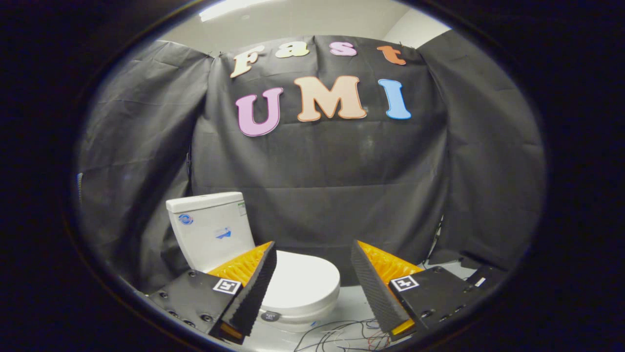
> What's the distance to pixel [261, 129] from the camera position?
approx. 71.6 cm
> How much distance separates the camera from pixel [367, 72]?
approx. 65.0 cm
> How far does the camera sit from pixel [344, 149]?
approx. 71.6 cm
